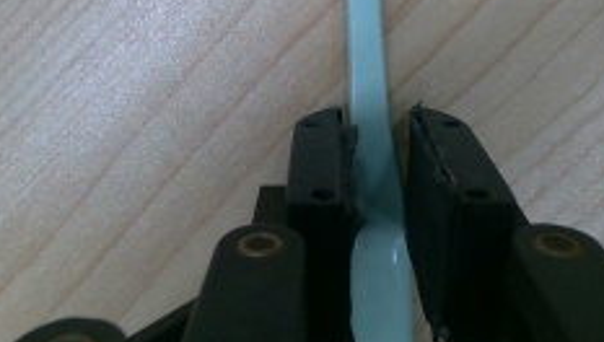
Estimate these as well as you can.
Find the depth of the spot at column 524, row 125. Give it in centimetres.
about 10.7 centimetres
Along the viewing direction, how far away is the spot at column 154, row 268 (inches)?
about 4.7 inches
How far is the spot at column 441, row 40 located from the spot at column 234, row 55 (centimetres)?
about 3.9 centimetres
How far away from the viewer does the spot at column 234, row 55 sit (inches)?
about 4.1 inches
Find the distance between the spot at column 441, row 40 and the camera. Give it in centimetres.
about 10.3 centimetres
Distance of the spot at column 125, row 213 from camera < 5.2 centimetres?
no
